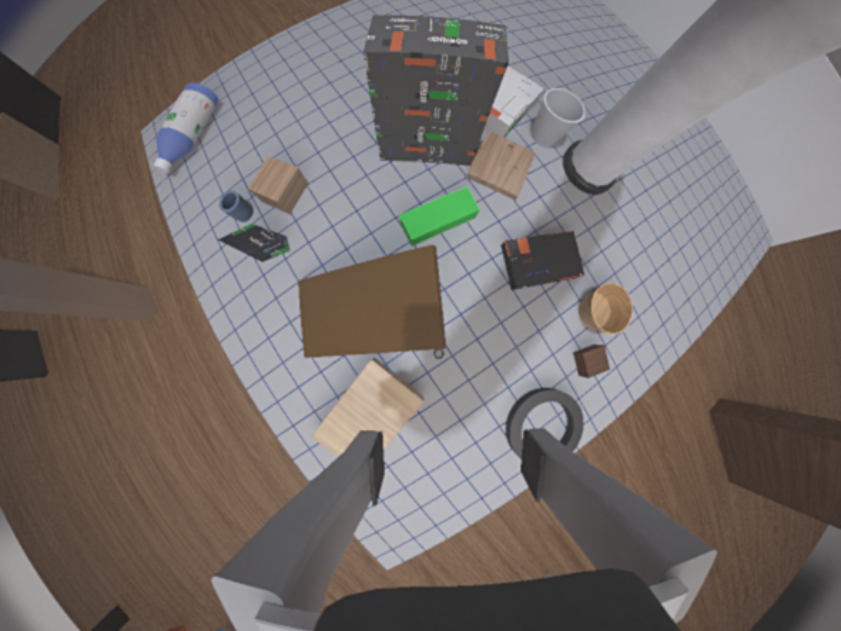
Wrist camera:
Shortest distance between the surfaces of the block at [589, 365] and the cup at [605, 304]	17 mm
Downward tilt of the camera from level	86°
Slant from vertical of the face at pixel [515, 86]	90°
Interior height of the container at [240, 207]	45 mm
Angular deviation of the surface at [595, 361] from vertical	90°
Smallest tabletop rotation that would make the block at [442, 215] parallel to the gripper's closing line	26°
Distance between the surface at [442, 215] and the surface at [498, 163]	122 mm
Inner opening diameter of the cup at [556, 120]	56 mm
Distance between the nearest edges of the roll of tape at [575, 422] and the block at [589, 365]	32 mm
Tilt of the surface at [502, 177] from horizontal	0°
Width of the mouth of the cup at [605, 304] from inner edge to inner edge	64 mm
